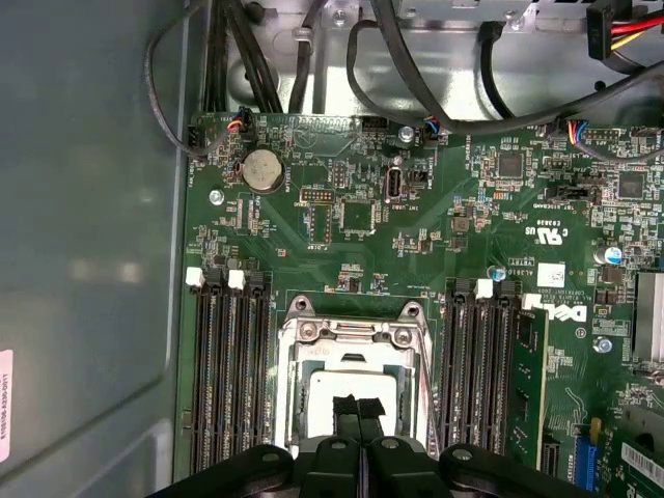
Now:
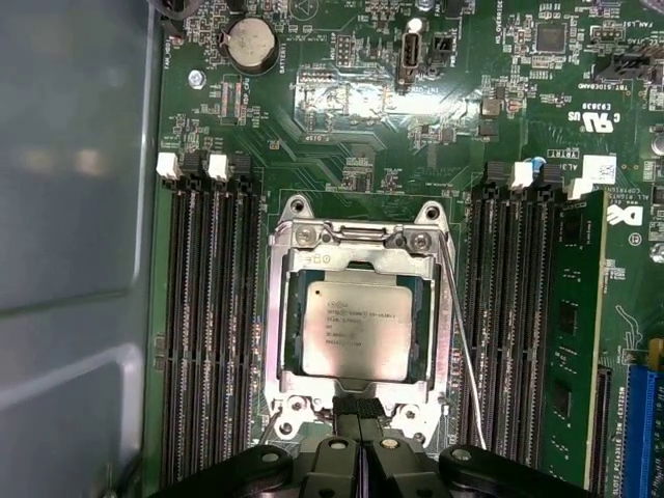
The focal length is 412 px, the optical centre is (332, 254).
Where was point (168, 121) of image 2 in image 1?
[192, 231]
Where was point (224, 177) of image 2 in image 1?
[241, 288]
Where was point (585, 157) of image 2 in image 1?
[539, 264]
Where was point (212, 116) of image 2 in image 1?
[229, 228]
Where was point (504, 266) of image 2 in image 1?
[472, 356]
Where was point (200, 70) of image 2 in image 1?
[219, 188]
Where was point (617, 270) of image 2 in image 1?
[566, 358]
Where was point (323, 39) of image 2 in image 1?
[321, 164]
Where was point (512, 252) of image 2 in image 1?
[478, 345]
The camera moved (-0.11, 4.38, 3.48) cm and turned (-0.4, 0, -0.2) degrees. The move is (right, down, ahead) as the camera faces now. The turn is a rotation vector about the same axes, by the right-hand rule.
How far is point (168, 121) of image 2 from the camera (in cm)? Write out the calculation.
Match in image 1: (192, 231)
Lens distortion: small
With the camera's turn undone = (192, 231) rotated by (0.4, 0, 0.2) degrees = (192, 228)
Disparity in y = 228 - 121 = 107 px
Pixels from centre = 228 - 254 = -26 px
Depth = (focal length * move down - pixels from centre * move ahead) / disparity = (412 * 4.38 - (-26) * 3.48) / 107 = (1804.56 - (-90.48)) / 107 = 1895.04 / 107 = 17.7 cm
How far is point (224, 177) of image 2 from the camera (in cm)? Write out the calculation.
Match in image 1: (241, 288)
Lens distortion: small
With the camera's turn undone = (241, 288) rotated by (0.4, 0, 0.2) degrees = (241, 285)
Disparity in y = 285 - 177 = 108 px
Pixels from centre = 285 - 254 = 31 px
Depth = (focal length * move down - pixels from centre * move ahead) / disparity = (412 * 4.38 - 31 * 3.48) / 108 = (1804.56 - 107.88) / 108 = 1696.68 / 108 = 15.7 cm
